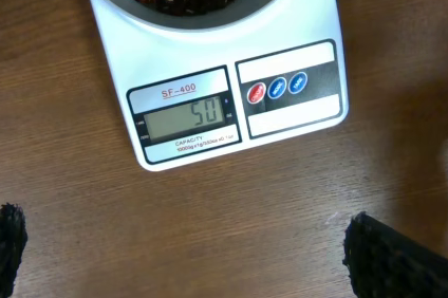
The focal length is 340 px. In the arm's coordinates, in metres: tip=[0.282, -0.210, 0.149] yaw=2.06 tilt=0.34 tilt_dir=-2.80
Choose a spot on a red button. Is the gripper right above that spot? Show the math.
Red button: at (258, 91)
Spot straight below the gripper: (179, 134)
Offset right in the image ≈ 0.052 m
Offset up in the image ≈ 0.030 m
Image right, in the arm's axes = (cos(yaw), sin(yaw)) = (cos(2.06), sin(2.06)) = (-0.470, 0.883)
Image up, in the arm's axes = (-sin(yaw), cos(yaw)) = (-0.883, -0.470)
Move = offset right · image right + offset up · image up = 0.052 · (-0.470, 0.883) + 0.030 · (-0.883, -0.470) = (-0.051, 0.032) m
Goal = tip + move = (0.282, -0.210) + (-0.051, 0.032) = (0.231, -0.178) m
Length of the move = √((-0.051)² + 0.032²) = 0.060 m
Lined up (within 0.02 m)? 0.060 ≥ 0.02, so no
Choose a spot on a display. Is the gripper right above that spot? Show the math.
Display: at (199, 114)
Spot straight below the gripper: (179, 134)
Offset right in the image ≈ 0.013 m
Offset up in the image ≈ 0.014 m
Image right, in the arm's axes = (cos(yaw), sin(yaw)) = (cos(2.06), sin(2.06)) = (-0.470, 0.883)
Image up, in the arm's axes = (-sin(yaw), cos(yaw)) = (-0.883, -0.470)
Move = offset right · image right + offset up · image up = 0.013 · (-0.470, 0.883) + 0.014 · (-0.883, -0.470) = (-0.018, 0.005) m
Goal = tip + move = (0.282, -0.210) + (-0.018, 0.005) = (0.264, -0.205) m
Length of the move = √((-0.018)² + 0.005²) = 0.019 m
Lined up (within 0.02 m)? 0.019 < 0.02, so yes
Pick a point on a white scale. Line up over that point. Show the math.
White scale: at (231, 94)
Spot straight below the gripper: (179, 134)
Offset right in the image ≈ 0.035 m
Offset up in the image ≈ 0.028 m
Image right, in the arm's axes = (cos(yaw), sin(yaw)) = (cos(2.06), sin(2.06)) = (-0.470, 0.883)
Image up, in the arm's axes = (-sin(yaw), cos(yaw)) = (-0.883, -0.470)
Move = offset right · image right + offset up · image up = 0.035 · (-0.470, 0.883) + 0.028 · (-0.883, -0.470) = (-0.041, 0.018) m
Goal = tip + move = (0.282, -0.210) + (-0.041, 0.018) = (0.241, -0.192) m
Length of the move = √((-0.041)² + 0.018²) = 0.045 m
Lined up before moving (within 0.02 m)? 0.045 ≥ 0.02, so no
